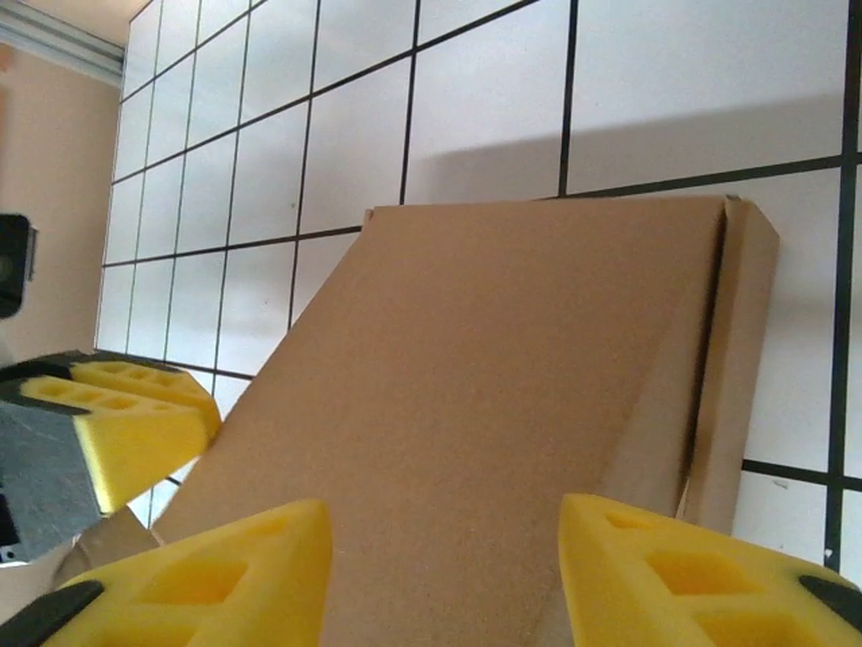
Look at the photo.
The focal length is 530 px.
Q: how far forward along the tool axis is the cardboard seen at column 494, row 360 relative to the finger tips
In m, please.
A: 0.063 metres
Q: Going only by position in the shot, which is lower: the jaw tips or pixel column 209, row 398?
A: the jaw tips
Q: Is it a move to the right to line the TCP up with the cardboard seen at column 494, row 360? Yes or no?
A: yes
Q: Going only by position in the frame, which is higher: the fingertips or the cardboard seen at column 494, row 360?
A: the cardboard seen at column 494, row 360
